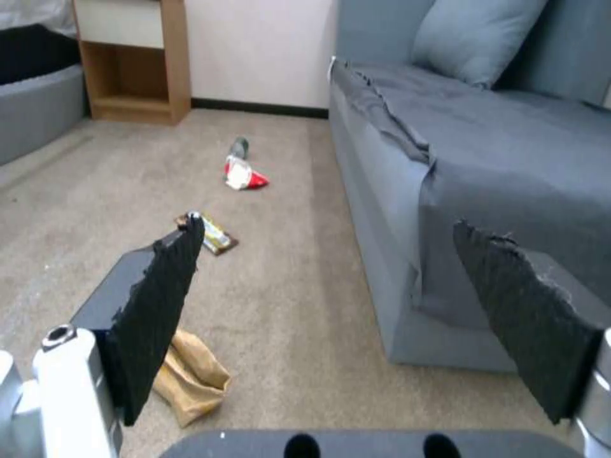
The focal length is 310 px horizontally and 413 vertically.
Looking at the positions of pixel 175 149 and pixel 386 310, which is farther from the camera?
pixel 175 149

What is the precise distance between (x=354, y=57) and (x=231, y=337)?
135.0 centimetres

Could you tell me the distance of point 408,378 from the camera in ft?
1.886

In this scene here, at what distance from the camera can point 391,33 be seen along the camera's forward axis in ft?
5.123

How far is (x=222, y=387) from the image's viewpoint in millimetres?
490

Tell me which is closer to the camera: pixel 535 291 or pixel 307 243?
pixel 535 291

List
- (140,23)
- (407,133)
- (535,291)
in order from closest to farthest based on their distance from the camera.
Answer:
(535,291) → (407,133) → (140,23)

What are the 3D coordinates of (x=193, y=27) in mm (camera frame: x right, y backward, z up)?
(-626, -1694, 838)

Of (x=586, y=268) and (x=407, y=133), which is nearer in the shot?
(x=586, y=268)

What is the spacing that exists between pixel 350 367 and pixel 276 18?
1565 mm

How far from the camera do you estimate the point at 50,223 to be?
2.734 feet

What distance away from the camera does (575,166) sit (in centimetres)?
48.4

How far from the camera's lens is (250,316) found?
0.654 m

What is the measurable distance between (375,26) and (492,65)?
0.710m

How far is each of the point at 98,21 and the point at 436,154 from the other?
1574 mm

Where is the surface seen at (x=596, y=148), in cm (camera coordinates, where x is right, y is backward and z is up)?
(54.7, -57.7, 11.4)

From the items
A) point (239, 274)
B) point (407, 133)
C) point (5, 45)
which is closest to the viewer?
point (407, 133)

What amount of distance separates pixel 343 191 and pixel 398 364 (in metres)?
0.638

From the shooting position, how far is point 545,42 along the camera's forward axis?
3.359 feet

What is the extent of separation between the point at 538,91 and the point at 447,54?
0.326 m

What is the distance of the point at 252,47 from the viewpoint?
1739 mm

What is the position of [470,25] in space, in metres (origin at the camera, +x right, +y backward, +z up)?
(0.587, -1.095, 0.549)

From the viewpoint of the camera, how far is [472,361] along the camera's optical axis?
1.905 ft
